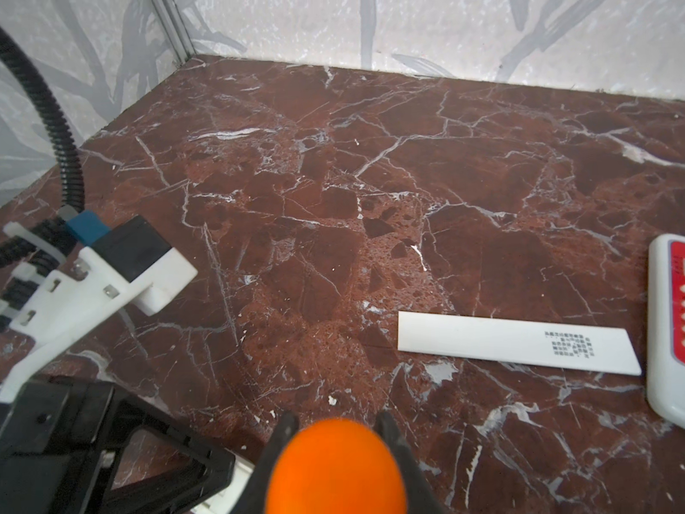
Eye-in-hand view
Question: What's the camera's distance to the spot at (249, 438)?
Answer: approximately 0.19 m

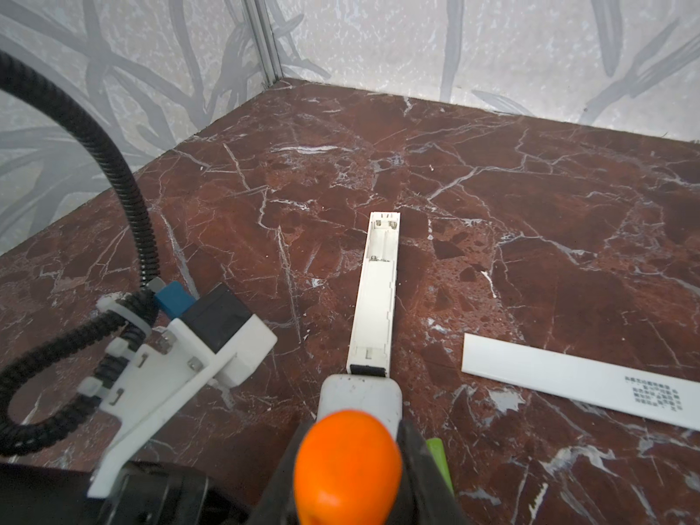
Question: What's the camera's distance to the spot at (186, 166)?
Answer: approximately 0.44 m

